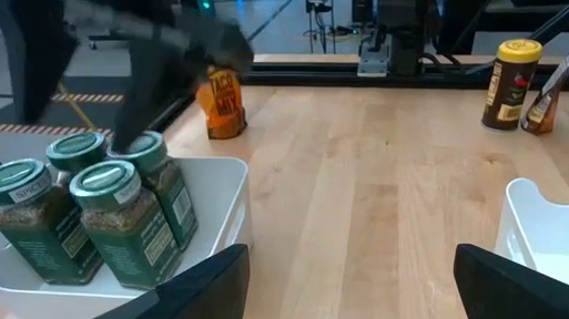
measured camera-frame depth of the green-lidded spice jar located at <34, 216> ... 26.8 cm
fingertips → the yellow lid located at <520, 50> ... 44.6 cm
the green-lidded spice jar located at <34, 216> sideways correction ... 22.4 cm left
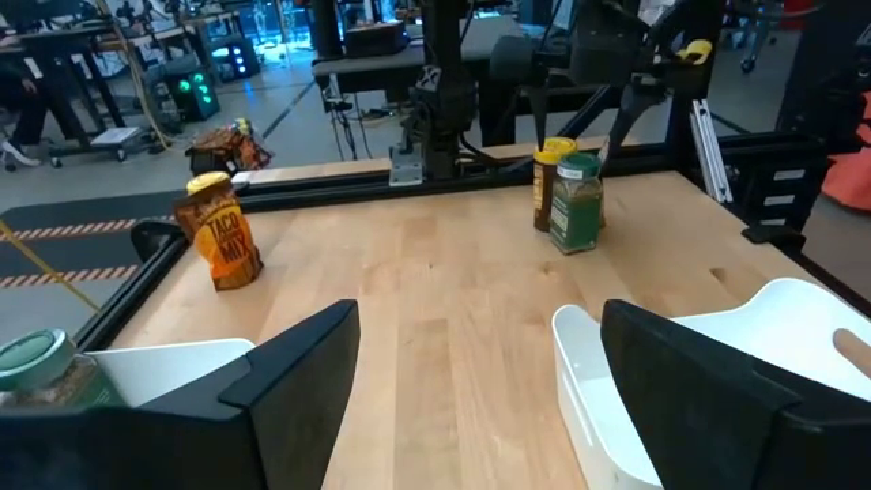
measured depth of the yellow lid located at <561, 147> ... 50.0 cm
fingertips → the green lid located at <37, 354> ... 31.8 cm
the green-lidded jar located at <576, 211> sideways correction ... 13.7 cm right
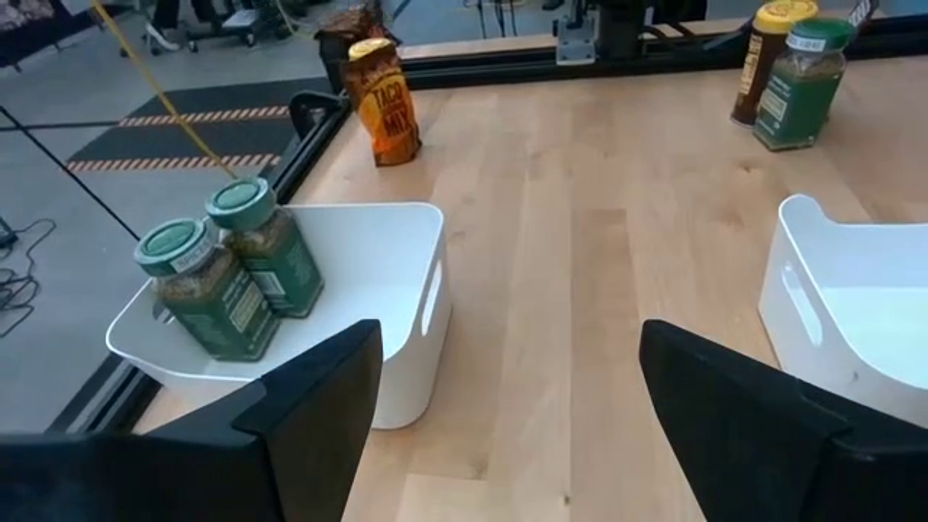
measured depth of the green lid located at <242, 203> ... 31.2 cm
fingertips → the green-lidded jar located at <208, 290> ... 26.0 cm
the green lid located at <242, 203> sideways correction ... 16.1 cm left
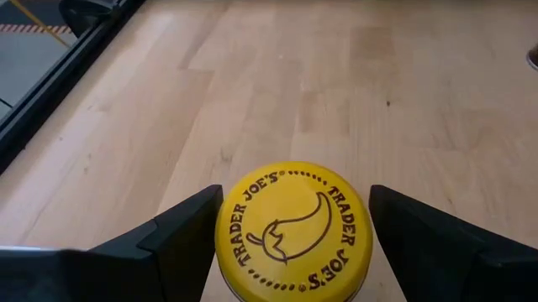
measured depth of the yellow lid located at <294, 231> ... 7.8 cm
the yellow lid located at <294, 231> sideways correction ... 0.3 cm left
